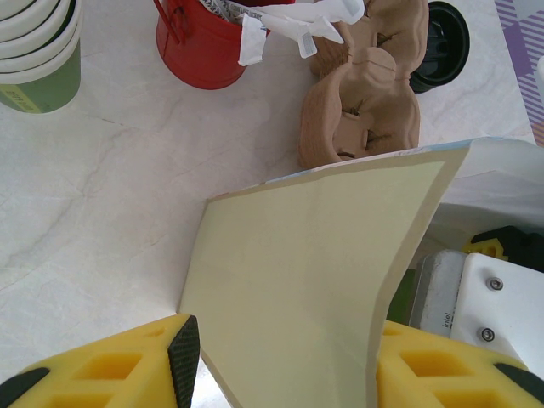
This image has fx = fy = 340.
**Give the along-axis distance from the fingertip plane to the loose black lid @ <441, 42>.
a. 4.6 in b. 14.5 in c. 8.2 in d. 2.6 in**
b

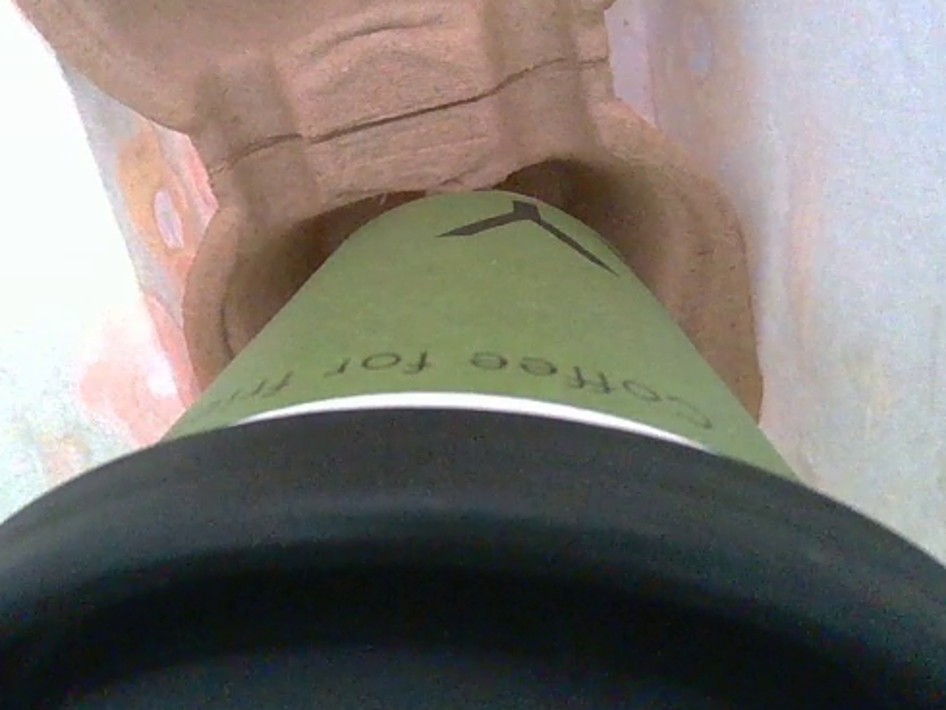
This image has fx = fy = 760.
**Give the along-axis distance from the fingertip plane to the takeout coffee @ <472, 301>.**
0.4 in

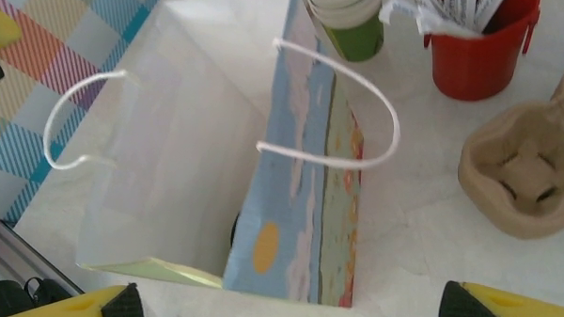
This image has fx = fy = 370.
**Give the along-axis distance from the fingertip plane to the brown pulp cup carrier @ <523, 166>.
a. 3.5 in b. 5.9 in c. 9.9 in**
c

